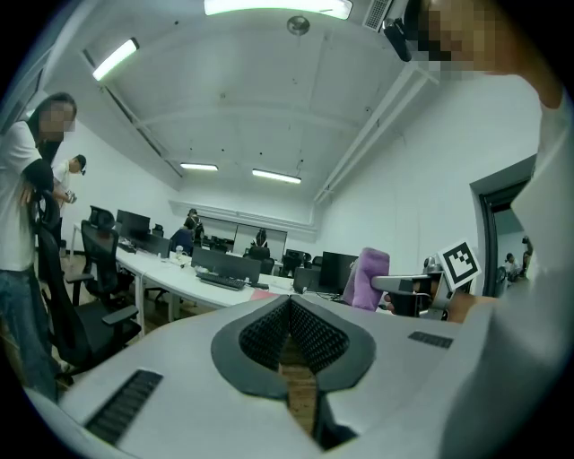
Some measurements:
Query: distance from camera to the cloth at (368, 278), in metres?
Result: 0.23 m.
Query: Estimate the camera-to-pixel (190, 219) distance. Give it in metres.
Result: 2.39 m.
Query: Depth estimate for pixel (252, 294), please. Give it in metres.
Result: 1.04 m.
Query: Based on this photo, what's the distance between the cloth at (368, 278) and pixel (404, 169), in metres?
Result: 1.81 m.
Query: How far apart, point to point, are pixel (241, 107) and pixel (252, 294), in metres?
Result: 2.82 m.
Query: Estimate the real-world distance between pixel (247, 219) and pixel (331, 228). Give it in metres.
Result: 2.64 m.
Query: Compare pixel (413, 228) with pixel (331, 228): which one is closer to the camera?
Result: Pixel (413, 228).
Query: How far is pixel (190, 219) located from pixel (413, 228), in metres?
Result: 3.49 m.
